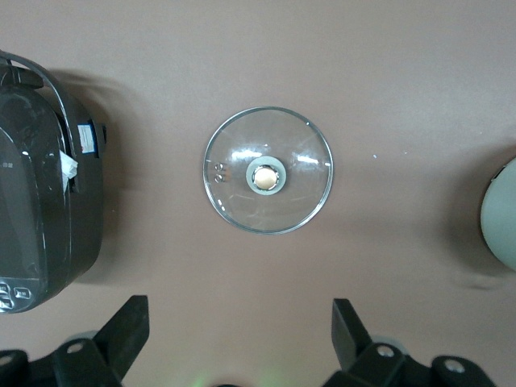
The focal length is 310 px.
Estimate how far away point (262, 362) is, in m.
0.681
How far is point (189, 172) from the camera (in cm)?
59.4
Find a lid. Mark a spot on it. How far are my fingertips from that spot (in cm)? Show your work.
Where the fingertips would meet: at (240, 315), depth ≈ 16.4 cm
Lid: at (269, 163), depth ≈ 54.4 cm
Forward = object depth - fingertip depth = 54.4 - 16.4 = 38.0 cm
Right of the fingertips ≈ 2.6 cm
Down from the fingertips ≈ -12.1 cm
Distance = √(forward² + right² + down²) = √(38.0² + 2.6² + (-12.1)²) = 40.0 cm
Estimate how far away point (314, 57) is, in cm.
53.9
